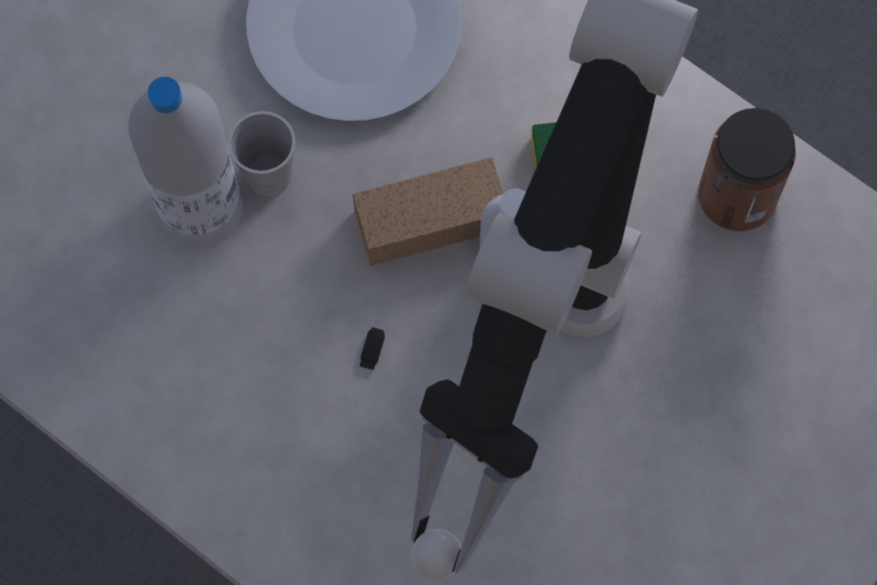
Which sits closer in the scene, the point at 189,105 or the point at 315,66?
the point at 189,105

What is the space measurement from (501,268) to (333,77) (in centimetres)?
74.0

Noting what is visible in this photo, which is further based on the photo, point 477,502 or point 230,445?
point 230,445

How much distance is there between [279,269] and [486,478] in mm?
590

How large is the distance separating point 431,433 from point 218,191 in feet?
1.618

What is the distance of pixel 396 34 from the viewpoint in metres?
2.335

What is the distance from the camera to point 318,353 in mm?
2229

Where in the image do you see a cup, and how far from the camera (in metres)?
(263, 151), 2.282 metres

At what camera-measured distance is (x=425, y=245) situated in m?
2.244

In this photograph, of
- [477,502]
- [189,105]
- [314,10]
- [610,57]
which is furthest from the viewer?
[314,10]

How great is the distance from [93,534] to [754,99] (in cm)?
110.7

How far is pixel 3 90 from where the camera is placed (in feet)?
7.613

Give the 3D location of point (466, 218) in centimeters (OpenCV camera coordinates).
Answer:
(2.9, -7.6, 221.8)

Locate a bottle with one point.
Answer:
(185,162)

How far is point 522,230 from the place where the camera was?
5.368 feet

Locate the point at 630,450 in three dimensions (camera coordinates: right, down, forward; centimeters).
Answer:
(19.6, 16.0, 219.6)

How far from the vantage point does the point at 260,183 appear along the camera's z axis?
222.9 centimetres

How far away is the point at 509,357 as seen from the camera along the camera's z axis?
167.1 centimetres

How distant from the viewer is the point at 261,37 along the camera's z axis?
231.9cm
